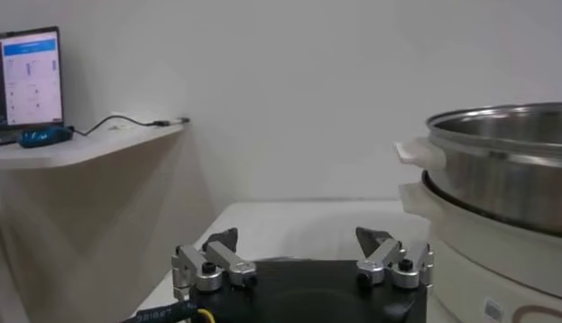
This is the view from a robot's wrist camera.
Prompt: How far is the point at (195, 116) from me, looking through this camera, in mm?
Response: The camera is 729 mm from the point at (195, 116).

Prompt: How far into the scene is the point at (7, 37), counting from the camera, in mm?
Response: About 740 mm from the camera.

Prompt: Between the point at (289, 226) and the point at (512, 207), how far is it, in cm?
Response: approx 41.4 cm

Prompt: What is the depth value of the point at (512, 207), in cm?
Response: It's roughly 24.6 cm from the lens.

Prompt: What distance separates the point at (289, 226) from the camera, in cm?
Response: I'd estimate 60.9 cm.

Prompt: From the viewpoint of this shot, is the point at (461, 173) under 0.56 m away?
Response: yes

